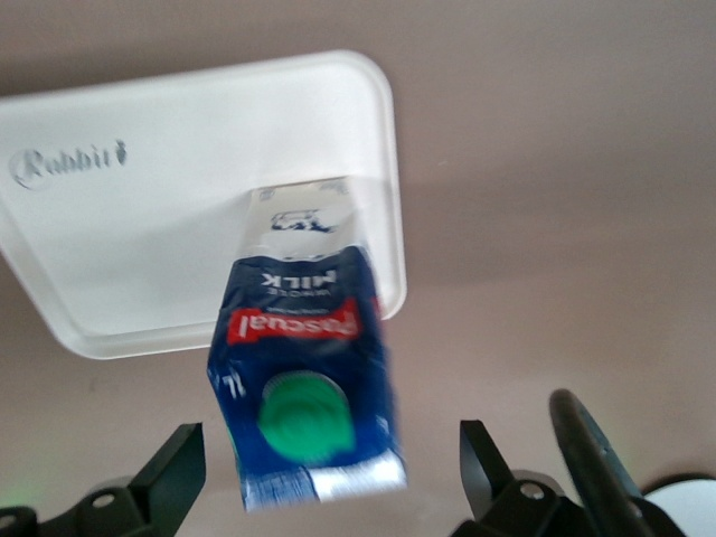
Comparing the tray and the milk, the more distant object is the tray.
To fit around the milk, the fingers should spread seven centimetres.
Measured point to point, the tray at (147, 246) and the milk at (304, 375) are twenty-five centimetres apart.
